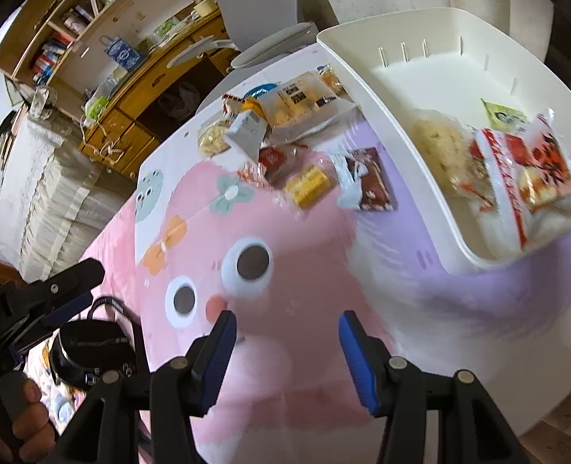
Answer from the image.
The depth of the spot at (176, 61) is 0.712 m.
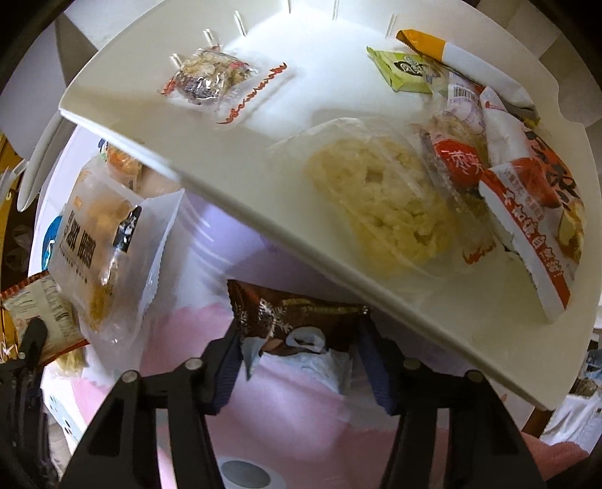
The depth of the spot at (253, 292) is 0.097 m.
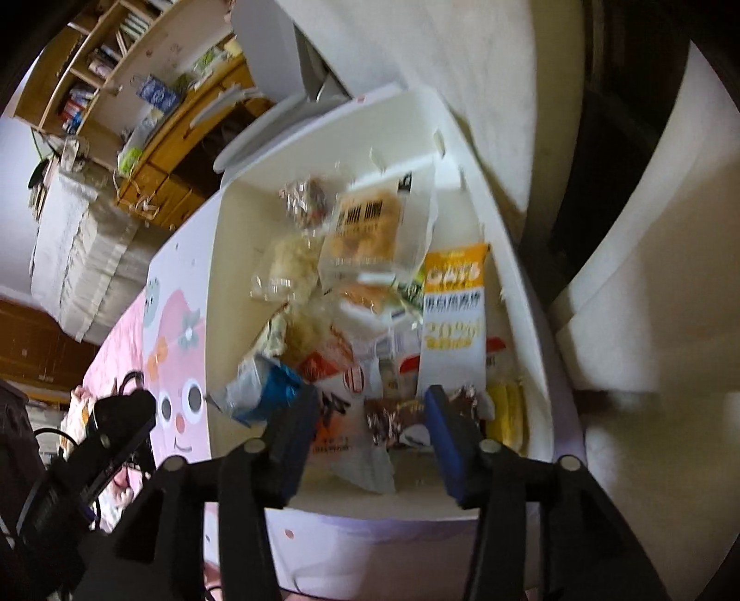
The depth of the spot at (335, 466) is 0.157 m.
